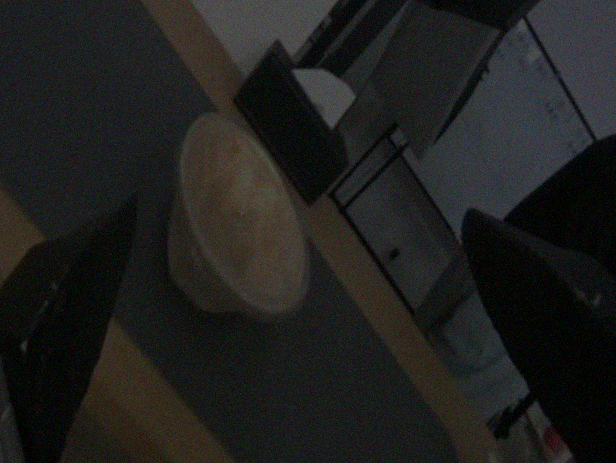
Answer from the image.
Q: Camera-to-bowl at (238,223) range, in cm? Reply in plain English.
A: Close to 42.7cm.
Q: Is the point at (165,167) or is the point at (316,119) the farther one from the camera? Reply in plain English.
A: My answer is the point at (316,119).
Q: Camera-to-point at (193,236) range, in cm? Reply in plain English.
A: 28.3cm, roughly.
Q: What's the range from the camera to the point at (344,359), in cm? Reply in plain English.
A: Maybe 56.3cm.
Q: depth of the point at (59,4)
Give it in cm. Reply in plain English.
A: Around 39.7cm.
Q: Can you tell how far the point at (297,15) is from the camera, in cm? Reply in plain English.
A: It's roughly 79.7cm from the lens.
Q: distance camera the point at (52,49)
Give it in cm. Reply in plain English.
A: Its depth is about 35.4cm.
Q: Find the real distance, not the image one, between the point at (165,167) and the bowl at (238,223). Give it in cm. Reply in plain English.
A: About 8.5cm.
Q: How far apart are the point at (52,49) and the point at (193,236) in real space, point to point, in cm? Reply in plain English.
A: Around 20.8cm.
